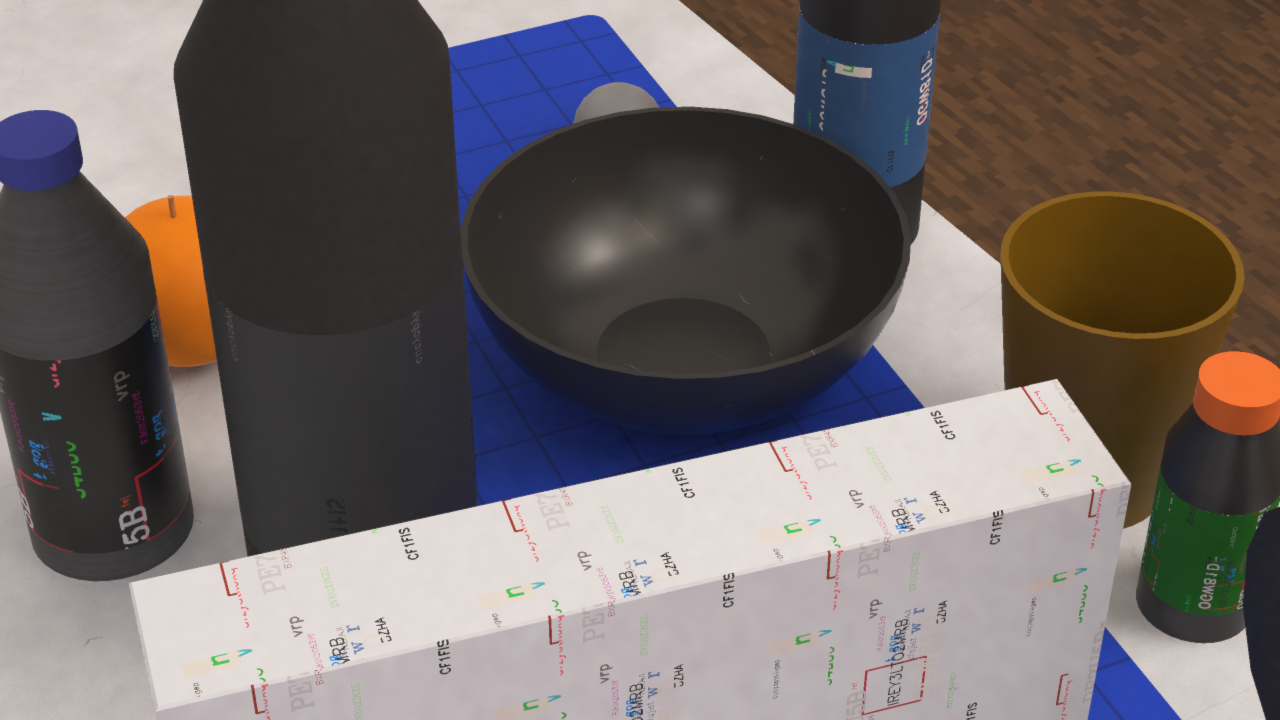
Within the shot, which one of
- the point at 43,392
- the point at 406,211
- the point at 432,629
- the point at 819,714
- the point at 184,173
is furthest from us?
the point at 184,173

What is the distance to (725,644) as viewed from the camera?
653 millimetres

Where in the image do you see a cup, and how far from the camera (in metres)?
[1123,290], 0.916 metres

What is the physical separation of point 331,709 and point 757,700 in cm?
12.9

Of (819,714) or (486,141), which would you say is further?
(486,141)

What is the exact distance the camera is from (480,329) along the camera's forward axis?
1005 millimetres

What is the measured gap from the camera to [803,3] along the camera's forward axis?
981mm

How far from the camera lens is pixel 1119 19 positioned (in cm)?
269.6

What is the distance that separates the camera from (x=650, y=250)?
1.025m

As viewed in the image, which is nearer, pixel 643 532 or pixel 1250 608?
pixel 643 532

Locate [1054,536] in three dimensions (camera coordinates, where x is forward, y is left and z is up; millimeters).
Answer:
(668, -120, -51)

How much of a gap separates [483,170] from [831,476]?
1.528ft

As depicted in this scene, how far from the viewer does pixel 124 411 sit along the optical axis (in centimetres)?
84.3

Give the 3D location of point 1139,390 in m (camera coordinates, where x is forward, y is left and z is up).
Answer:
(0.849, -0.183, -0.011)

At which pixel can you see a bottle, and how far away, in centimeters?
(83, 366), 82.2 centimeters

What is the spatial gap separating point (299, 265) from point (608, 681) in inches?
7.15

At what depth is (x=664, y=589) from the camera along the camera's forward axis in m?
0.632

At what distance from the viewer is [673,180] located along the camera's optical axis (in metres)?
1.027

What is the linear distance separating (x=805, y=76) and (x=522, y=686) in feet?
1.413
